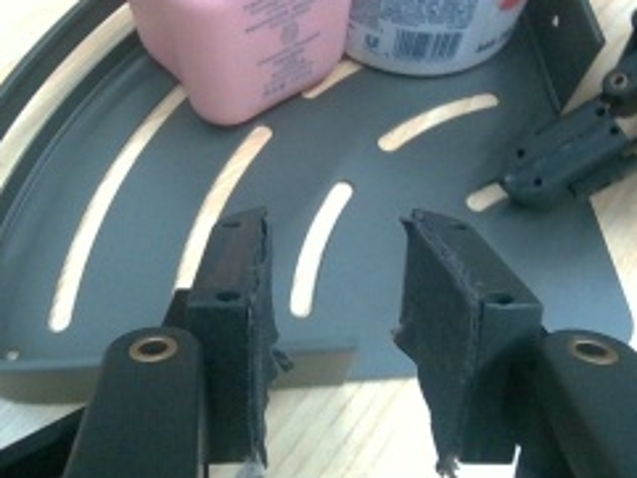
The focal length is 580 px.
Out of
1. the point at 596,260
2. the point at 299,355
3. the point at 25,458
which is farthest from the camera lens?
the point at 596,260

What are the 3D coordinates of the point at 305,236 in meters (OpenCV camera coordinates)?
(-0.005, -0.001, 0.208)

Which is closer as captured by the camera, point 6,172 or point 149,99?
point 6,172

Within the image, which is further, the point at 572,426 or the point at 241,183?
the point at 241,183

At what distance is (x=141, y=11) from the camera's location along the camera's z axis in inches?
8.03

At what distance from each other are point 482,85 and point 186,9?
13.1 centimetres

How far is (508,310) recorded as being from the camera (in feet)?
0.25

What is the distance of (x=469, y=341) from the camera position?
0.261ft

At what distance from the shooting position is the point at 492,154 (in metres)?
0.23

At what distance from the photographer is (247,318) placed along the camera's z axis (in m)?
0.08

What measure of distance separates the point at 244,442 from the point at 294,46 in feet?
0.51

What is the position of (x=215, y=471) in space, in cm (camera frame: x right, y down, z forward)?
(-3.1, 7.0, 17.1)

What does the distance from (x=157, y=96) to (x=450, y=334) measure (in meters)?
0.18

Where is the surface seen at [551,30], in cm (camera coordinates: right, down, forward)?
(9.4, -8.5, 23.8)

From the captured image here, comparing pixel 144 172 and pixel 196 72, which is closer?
pixel 196 72

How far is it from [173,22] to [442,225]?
11.9 centimetres

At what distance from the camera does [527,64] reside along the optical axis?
25.0 cm

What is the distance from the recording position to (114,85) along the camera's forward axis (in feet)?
0.76

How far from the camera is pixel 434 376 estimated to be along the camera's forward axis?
94 millimetres

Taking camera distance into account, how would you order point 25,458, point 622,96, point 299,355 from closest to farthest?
point 25,458
point 299,355
point 622,96

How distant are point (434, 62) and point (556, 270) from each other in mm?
94

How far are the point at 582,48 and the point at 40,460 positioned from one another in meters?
0.22

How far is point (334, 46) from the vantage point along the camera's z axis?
0.717 ft
